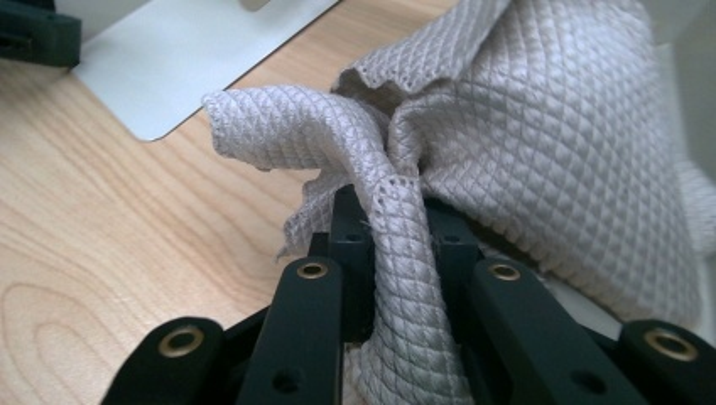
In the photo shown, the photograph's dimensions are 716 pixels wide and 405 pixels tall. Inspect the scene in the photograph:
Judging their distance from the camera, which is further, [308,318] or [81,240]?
[81,240]

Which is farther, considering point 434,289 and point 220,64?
point 220,64

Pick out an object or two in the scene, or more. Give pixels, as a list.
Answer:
- pale quilted cloth (541, 144)

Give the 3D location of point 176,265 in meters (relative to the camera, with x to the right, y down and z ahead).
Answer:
(-0.064, 0.022, 0.128)

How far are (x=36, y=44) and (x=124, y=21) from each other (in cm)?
4.6

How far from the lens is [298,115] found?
0.090 m

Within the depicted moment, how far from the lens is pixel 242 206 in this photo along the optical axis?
0.137m

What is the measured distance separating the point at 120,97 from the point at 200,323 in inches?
5.93

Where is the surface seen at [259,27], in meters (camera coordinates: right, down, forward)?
(-0.049, -0.087, 0.181)

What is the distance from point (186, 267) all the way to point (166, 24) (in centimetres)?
13.6

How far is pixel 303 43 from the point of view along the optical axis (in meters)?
0.175

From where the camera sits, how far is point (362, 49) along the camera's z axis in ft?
0.555

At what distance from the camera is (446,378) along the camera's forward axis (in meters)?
0.071

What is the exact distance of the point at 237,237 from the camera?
0.431 feet

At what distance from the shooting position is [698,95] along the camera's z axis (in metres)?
0.132

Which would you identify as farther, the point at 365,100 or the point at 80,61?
the point at 80,61

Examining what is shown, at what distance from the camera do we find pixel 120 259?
13.1 cm

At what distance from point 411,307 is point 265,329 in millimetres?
30
